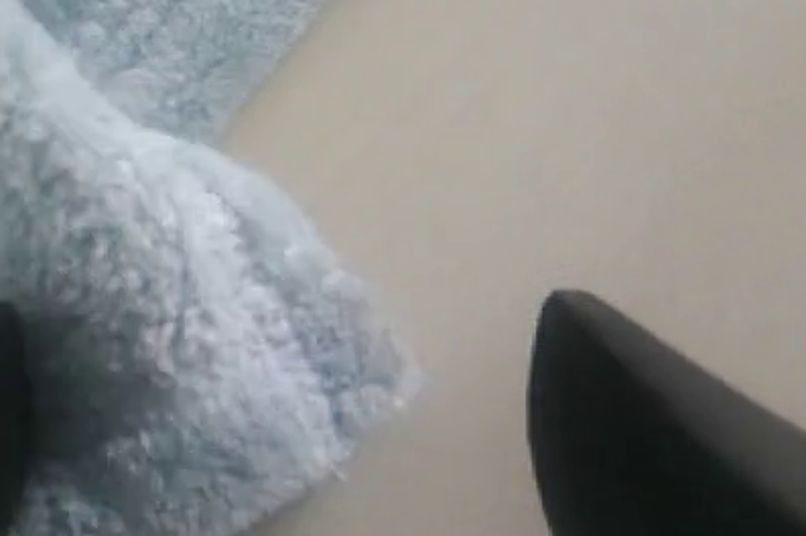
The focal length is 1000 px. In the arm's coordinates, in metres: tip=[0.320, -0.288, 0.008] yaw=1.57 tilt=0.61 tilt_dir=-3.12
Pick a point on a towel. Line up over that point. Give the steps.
Towel: pixel (141, 193)
Spot straight below the gripper: (293, 413)
Offset right in the image ≈ -0.018 m
Offset up in the image ≈ 0.025 m
Image right, in the arm's axes = (cos(yaw), sin(yaw)) = (cos(1.57), sin(1.57)) = (0.001, 1.000)
Image up, in the arm's axes = (-sin(yaw), cos(yaw)) = (-1.000, 0.001)
Move = offset right × image right + offset up × image up = -0.018 × (0.001, 1.000) + 0.025 × (-1.000, 0.001) = (-0.025, -0.018) m
Goal = tip + move = (0.320, -0.288) + (-0.025, -0.018) = (0.295, -0.306) m
Distance to move = √((-0.025)² + (-0.018)²) = 0.031 m
Already lined up (within 0.02 m)? 0.031 ≥ 0.02, so no
